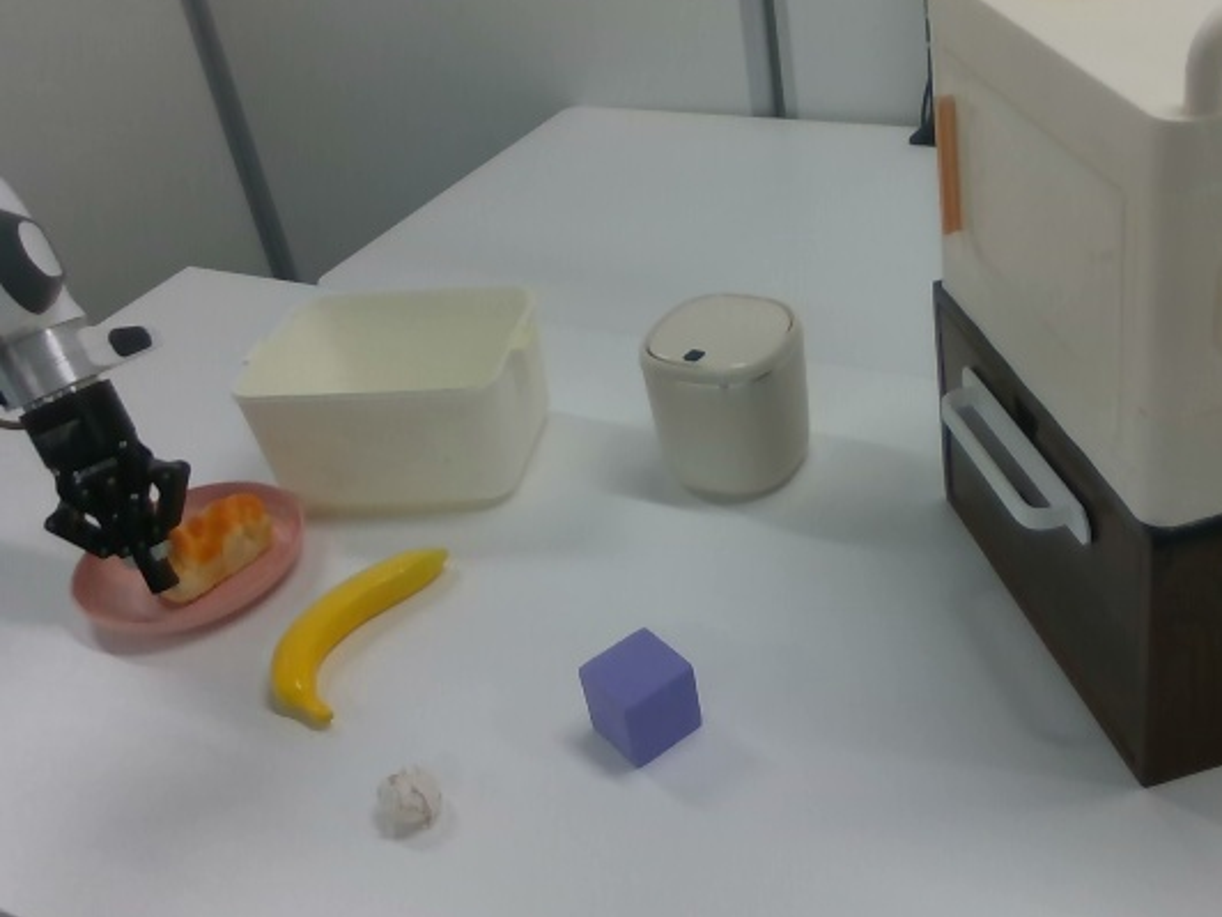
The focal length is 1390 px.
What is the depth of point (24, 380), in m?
1.092
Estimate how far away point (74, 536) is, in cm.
115.3
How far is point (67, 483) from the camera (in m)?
1.144
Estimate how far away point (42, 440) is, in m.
1.111
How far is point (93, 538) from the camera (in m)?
1.153
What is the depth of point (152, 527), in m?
1.146
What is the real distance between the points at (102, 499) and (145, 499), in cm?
3.4
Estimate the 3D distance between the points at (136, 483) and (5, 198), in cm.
24.5
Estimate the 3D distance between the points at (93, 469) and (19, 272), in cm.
19.4
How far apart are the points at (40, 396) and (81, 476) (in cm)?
7.5
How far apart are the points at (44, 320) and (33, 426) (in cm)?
8.5
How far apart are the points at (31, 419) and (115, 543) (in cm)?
12.1
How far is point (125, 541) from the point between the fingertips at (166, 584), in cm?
5.0
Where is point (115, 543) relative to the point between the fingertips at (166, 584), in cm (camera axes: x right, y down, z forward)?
-3.4, -3.6, -1.9
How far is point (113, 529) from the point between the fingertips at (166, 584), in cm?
6.3
